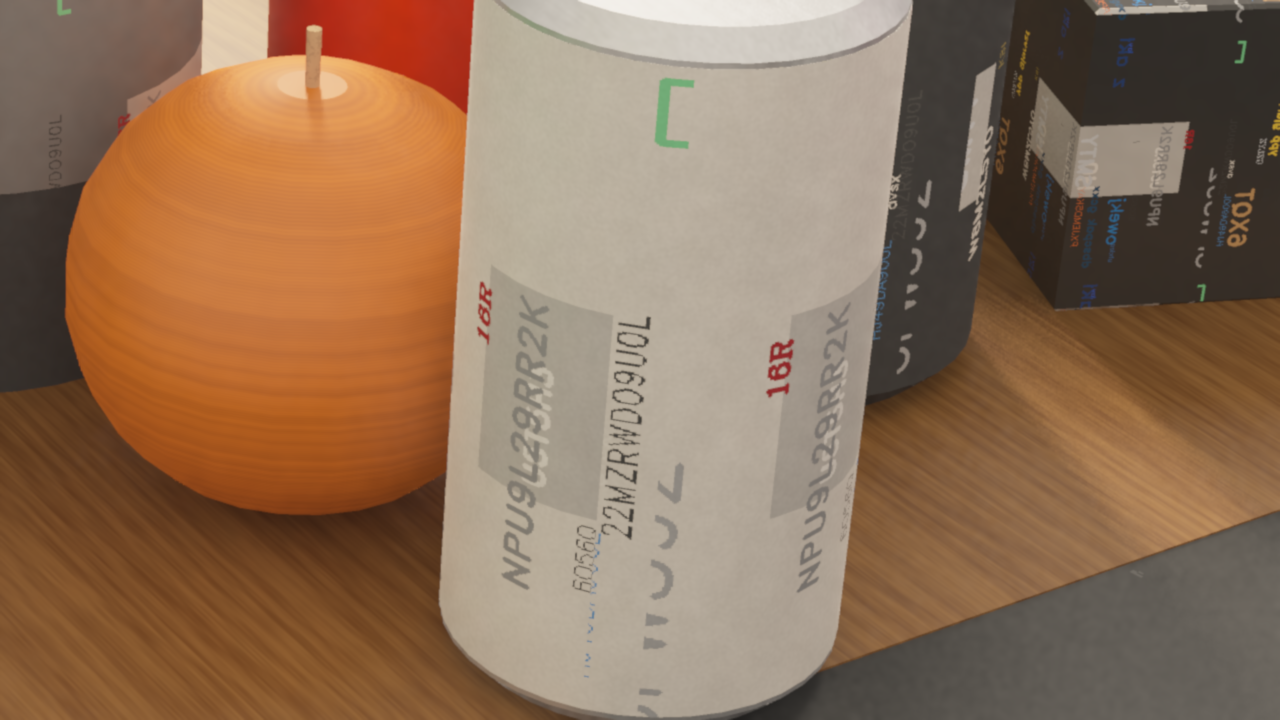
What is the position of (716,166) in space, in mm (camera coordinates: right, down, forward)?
(11, -28, 539)

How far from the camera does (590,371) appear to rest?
1.830 feet

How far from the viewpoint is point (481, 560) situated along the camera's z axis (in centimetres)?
58.7

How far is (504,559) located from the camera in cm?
58.2

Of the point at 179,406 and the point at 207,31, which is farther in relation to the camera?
the point at 207,31

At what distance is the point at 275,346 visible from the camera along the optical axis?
596 mm

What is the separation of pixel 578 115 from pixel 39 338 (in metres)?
0.17

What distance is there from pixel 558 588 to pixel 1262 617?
13.3 cm

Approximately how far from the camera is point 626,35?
53.3cm

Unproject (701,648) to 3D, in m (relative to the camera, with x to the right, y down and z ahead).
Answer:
(0.010, 0.045, 0.580)

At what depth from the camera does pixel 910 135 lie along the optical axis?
65.7 centimetres

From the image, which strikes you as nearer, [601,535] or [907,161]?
[601,535]

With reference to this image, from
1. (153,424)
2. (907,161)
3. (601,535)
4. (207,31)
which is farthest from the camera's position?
(207,31)

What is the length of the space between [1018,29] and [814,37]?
0.684 feet

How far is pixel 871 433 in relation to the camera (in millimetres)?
681

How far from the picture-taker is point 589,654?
58.1 cm

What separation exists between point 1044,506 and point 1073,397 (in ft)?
0.14

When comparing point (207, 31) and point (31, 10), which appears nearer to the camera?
point (31, 10)

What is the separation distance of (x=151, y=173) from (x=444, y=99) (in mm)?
54

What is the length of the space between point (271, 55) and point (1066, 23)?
0.501ft

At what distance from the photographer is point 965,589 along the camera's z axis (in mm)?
635

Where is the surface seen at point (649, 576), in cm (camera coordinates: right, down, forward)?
(0.1, 3.3, 57.2)

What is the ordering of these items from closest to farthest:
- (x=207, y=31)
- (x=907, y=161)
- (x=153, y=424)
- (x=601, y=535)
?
(x=601, y=535), (x=153, y=424), (x=907, y=161), (x=207, y=31)
